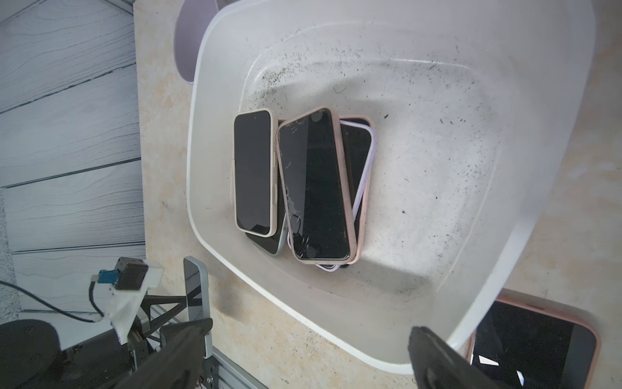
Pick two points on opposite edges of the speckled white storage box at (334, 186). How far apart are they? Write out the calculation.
True span ≈ 35.5 cm
Edges: (187, 186), (551, 186)
Apparent span = 551 − 187 = 364 px
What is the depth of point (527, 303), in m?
0.184
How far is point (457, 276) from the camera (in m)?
0.197
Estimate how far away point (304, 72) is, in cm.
28.2
